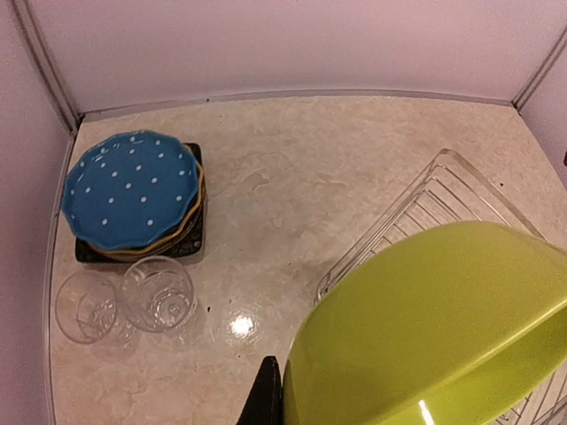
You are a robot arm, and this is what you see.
Q1. hey which is further back, the blue-dotted plate @ (131, 188) or the lime bowl @ (434, 336)
A1. blue-dotted plate

Q2. How far is the spot at pixel (358, 39) from me, looking through this camera (mm)? Digits only.
A2. 535

Q3. How far is the black square plate @ (193, 241) from where the picture was taken (mm)? Digits only.
A3. 400

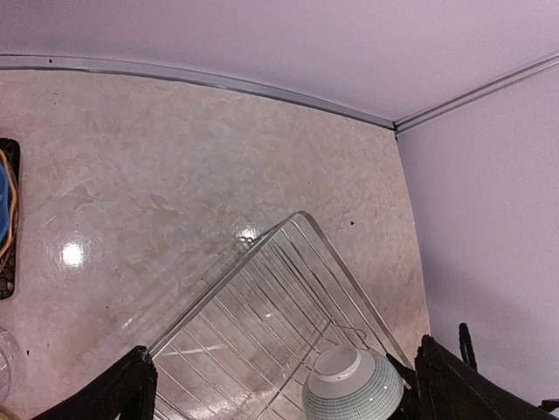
Q4. hey which is further back, the rack @ (253, 307) or the spot at pixel (300, 164)
A4. spot at pixel (300, 164)

Q5. How far is the spot at pixel (520, 141) from me, looking through this camera (mm)? Digits only.
A5. 606

Q6. How far is the spot at pixel (154, 29) from where the picture was taken (mm)? Digits only.
A6. 374

